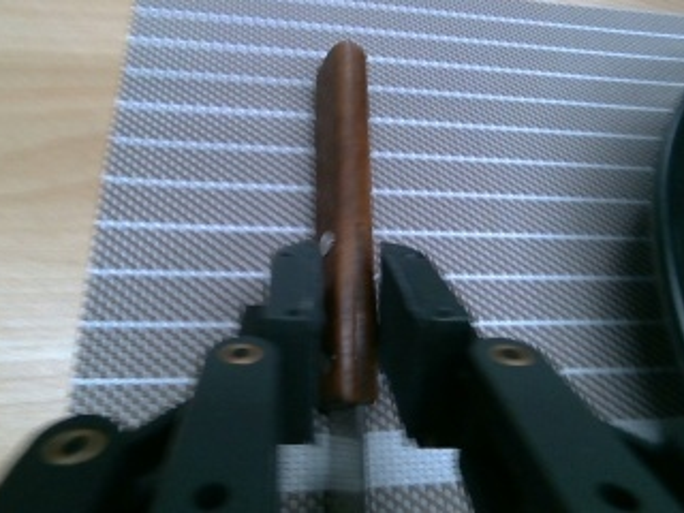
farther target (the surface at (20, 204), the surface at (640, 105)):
the surface at (640, 105)
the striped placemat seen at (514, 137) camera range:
15.1 centimeters
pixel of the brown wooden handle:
(345, 201)
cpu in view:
N
